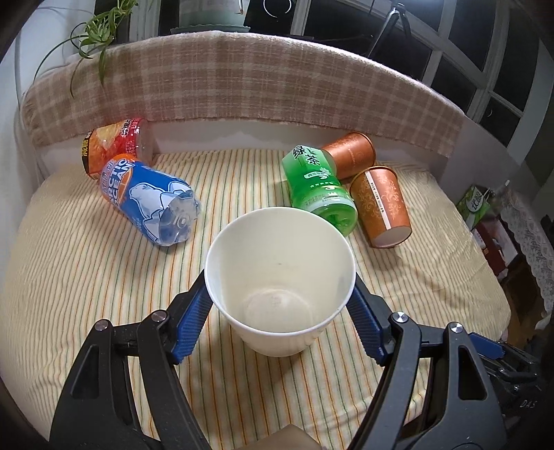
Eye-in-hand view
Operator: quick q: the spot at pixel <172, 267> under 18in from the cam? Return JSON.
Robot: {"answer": true}
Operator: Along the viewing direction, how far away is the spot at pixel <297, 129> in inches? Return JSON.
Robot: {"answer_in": 12.9}
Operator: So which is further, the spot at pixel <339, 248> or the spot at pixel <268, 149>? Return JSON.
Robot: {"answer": "spot at pixel <268, 149>"}
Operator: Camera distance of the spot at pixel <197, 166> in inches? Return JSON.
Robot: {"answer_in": 11.8}
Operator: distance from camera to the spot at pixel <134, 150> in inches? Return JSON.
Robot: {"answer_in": 8.8}
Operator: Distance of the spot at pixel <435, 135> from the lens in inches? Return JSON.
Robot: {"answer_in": 14.1}
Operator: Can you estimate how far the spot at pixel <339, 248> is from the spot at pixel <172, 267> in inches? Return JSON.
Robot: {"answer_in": 6.4}
